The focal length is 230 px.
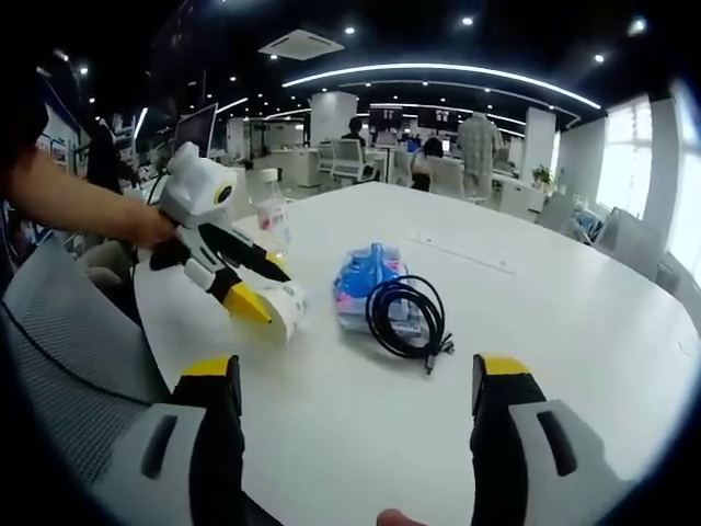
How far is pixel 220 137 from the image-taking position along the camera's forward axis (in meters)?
4.713

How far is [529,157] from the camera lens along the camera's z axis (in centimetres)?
375.2

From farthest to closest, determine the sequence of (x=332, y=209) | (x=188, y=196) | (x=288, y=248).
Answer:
(x=332, y=209)
(x=288, y=248)
(x=188, y=196)

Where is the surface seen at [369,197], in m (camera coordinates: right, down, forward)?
(0.058, -0.245, 0.899)

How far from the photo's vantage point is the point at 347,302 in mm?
312

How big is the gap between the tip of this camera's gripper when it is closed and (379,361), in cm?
14.7

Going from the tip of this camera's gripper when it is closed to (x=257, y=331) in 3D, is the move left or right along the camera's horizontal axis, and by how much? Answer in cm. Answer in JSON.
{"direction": "left", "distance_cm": 10.9}

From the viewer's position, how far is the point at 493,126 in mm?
1968

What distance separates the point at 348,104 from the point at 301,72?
4.960 feet

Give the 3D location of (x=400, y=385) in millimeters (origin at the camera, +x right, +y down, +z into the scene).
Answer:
(50, 140, 226)

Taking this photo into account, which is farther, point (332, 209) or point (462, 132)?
point (462, 132)

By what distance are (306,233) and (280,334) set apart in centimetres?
39.0

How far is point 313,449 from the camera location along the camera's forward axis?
0.511 ft

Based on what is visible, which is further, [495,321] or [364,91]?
[364,91]

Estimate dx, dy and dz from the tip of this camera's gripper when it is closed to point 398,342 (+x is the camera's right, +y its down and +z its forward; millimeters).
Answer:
(37, 39, 119)

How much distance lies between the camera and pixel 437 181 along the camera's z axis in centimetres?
209.2

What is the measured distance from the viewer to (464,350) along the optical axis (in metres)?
0.268

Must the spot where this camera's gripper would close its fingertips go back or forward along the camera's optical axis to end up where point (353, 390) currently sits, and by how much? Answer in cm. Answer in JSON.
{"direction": "forward", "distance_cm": 9.2}

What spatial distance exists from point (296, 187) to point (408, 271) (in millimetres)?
4337

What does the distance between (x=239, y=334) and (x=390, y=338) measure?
199 millimetres

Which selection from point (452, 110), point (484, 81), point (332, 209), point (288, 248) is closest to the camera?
point (288, 248)

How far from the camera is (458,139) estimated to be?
2260mm

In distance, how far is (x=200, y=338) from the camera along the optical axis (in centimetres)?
25.7

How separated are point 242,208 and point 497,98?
592.3 cm

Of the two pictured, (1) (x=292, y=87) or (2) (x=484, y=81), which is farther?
(1) (x=292, y=87)

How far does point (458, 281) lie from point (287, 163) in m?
4.907

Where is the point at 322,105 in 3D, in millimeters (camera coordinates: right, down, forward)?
(-829, -3915, 4920)
